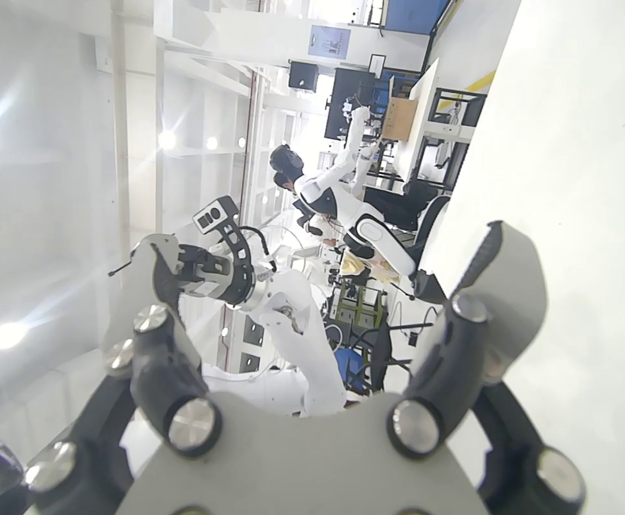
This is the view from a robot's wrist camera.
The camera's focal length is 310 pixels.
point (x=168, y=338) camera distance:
8 cm.
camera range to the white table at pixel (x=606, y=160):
23 cm.
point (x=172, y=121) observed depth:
421 cm.
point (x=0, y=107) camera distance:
266 cm.
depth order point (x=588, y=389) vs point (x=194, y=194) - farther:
Point (x=194, y=194).
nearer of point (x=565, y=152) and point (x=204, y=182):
Point (x=565, y=152).
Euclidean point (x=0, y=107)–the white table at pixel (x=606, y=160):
431 cm.
